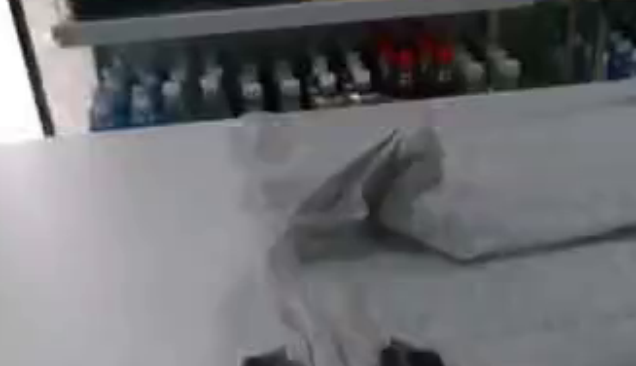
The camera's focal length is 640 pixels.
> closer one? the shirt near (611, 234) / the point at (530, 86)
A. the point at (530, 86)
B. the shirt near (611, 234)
B
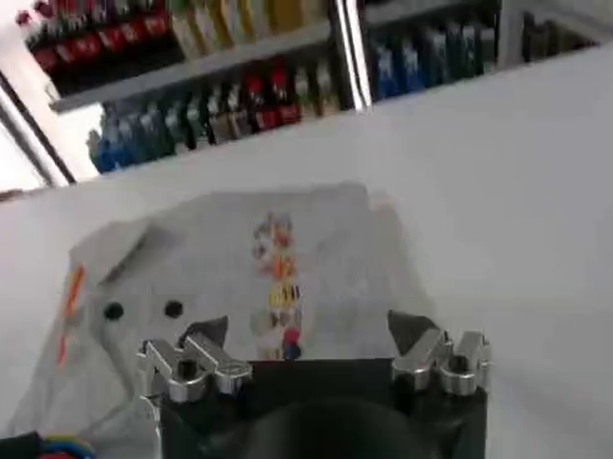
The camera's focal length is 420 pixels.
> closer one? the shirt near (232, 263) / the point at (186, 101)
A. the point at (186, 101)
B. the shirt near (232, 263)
B
